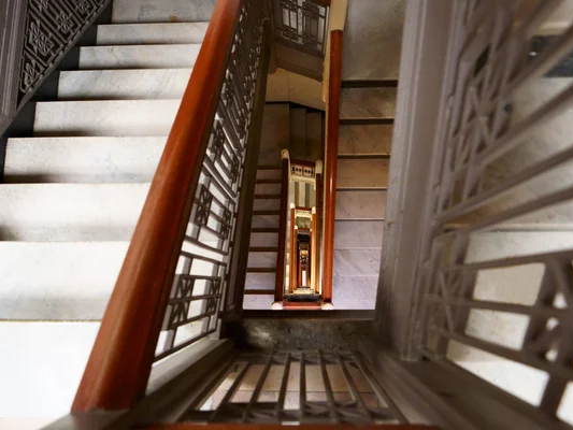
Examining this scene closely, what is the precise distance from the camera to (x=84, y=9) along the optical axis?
258 centimetres

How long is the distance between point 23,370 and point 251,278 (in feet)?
12.2

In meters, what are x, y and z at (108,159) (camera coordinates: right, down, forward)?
(-0.92, -0.29, 1.85)

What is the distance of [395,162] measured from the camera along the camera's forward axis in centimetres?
128

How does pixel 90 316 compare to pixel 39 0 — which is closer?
pixel 90 316

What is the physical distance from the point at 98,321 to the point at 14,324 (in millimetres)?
261

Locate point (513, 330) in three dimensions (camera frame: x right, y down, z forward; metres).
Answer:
(0.69, 0.35, 1.09)

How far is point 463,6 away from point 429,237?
2.05ft

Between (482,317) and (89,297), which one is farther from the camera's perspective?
(89,297)

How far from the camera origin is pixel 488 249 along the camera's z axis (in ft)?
3.55

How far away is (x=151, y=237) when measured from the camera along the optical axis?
2.66 feet

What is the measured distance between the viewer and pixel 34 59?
2.11 metres

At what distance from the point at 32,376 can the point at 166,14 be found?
9.32ft

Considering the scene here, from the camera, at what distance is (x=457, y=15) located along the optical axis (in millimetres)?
973

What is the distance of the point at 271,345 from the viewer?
1683 mm

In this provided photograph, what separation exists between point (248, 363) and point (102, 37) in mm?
2684

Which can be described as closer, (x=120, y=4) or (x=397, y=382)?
(x=397, y=382)

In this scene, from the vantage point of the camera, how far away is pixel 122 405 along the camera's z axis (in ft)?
2.22

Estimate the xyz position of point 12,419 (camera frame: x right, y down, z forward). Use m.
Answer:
(-0.98, 0.74, 1.28)

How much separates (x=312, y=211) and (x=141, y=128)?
4.55m

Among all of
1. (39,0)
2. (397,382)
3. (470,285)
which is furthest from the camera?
(39,0)

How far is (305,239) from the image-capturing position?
27.6ft

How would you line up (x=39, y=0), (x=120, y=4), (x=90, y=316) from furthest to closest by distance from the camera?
(x=120, y=4), (x=39, y=0), (x=90, y=316)
